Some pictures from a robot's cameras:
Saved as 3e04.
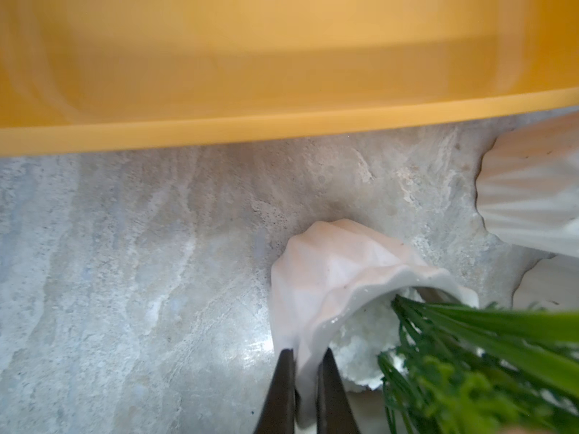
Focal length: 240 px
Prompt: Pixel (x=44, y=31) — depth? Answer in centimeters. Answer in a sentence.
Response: Pixel (x=44, y=31) sits 14.3cm from the camera.

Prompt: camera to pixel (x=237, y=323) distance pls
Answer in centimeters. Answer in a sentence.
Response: From the viewpoint of this photo, pixel (x=237, y=323) is 17.0cm away.

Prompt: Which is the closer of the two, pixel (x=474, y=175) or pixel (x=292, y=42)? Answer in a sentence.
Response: Weighing pixel (x=474, y=175) against pixel (x=292, y=42) for camera distance, the nearer is pixel (x=292, y=42).

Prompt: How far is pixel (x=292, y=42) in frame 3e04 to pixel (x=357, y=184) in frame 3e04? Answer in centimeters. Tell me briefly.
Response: Straight-line distance, pixel (x=292, y=42) in frame 3e04 to pixel (x=357, y=184) in frame 3e04: 9.6cm.

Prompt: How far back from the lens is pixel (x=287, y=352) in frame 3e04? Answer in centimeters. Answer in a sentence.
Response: The camera is separated from pixel (x=287, y=352) in frame 3e04 by 8.8cm.

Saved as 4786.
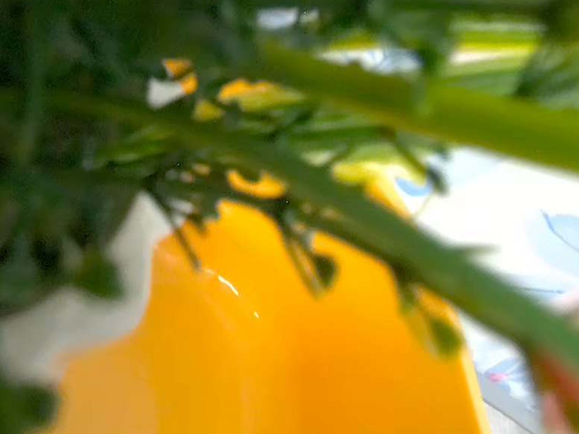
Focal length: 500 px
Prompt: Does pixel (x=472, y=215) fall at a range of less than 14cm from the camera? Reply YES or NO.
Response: NO

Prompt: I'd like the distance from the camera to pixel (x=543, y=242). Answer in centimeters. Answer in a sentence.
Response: Pixel (x=543, y=242) sits 30.4cm from the camera.

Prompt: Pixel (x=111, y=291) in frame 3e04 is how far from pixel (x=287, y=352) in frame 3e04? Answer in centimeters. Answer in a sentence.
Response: Between pixel (x=287, y=352) in frame 3e04 and pixel (x=111, y=291) in frame 3e04, the distance is 13.0cm.

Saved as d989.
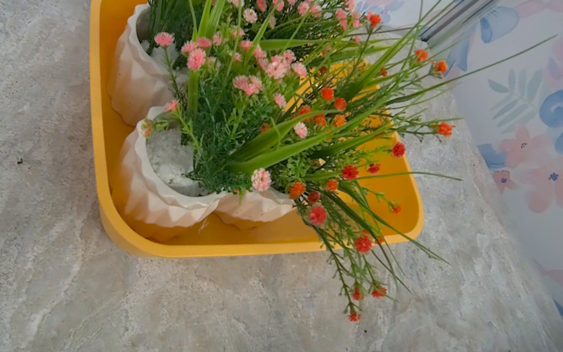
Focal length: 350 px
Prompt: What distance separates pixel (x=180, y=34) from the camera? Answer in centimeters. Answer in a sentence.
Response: Along the camera's viewing axis, pixel (x=180, y=34) is 26.7cm out.

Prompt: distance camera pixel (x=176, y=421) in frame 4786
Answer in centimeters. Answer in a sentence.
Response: The depth at pixel (x=176, y=421) in frame 4786 is 15.0cm.

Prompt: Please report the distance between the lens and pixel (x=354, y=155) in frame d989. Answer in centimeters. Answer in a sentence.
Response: The z-distance from the camera to pixel (x=354, y=155) in frame d989 is 24.7cm.

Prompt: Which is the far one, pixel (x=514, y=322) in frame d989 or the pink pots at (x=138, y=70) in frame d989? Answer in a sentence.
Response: Of pixel (x=514, y=322) in frame d989 and the pink pots at (x=138, y=70) in frame d989, the camera is farther from pixel (x=514, y=322) in frame d989.

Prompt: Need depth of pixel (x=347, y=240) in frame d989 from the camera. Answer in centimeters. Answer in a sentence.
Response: The distance from the camera to pixel (x=347, y=240) in frame d989 is 22.5cm.

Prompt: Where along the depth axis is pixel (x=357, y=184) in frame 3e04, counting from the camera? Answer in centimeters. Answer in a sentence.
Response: The distance from the camera to pixel (x=357, y=184) in frame 3e04 comes out to 17.3cm.

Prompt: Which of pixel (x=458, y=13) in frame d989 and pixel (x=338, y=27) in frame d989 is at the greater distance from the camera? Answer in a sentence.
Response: Looking at pixel (x=458, y=13) in frame d989 and pixel (x=338, y=27) in frame d989, the one further back is pixel (x=458, y=13) in frame d989.

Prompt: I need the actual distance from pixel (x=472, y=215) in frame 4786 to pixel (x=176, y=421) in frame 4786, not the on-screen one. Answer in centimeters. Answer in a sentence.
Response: Pixel (x=472, y=215) in frame 4786 and pixel (x=176, y=421) in frame 4786 sit about 19.4cm from each other.

